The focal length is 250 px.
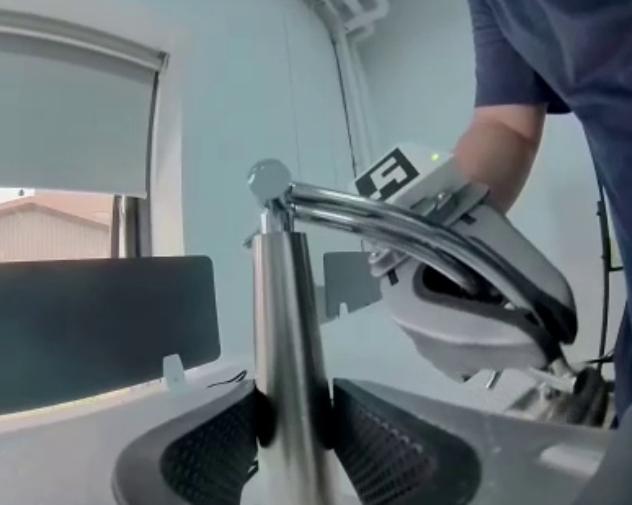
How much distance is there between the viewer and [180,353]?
0.433m

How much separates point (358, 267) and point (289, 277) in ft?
3.181

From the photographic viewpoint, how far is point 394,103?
1.614 m

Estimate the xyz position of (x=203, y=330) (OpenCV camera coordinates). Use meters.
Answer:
(-0.240, 0.167, 0.481)

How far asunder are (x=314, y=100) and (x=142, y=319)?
129.6cm

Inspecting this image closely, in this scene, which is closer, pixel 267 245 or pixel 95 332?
pixel 267 245

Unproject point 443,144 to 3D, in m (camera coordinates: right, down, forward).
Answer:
(0.830, -0.705, 1.452)

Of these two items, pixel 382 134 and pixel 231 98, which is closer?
pixel 231 98

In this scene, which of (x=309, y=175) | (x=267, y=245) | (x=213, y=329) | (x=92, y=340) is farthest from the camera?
(x=309, y=175)

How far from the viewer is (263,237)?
99 mm

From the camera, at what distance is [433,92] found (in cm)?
146.5

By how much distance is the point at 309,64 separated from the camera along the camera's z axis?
123.7 centimetres

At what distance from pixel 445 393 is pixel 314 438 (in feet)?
1.098

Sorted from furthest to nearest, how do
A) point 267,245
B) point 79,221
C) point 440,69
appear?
point 440,69 → point 79,221 → point 267,245

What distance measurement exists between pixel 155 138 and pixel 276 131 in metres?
0.458

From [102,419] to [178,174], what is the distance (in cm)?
56.5

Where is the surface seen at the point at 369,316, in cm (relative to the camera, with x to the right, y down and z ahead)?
(20.4, 23.9, 90.0)

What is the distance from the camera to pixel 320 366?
0.099 m

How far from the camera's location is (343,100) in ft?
5.061

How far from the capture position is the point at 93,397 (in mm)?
302

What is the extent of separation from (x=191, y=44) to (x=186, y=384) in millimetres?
1003

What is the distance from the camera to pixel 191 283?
47.8 cm

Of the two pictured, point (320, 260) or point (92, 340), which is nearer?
point (92, 340)
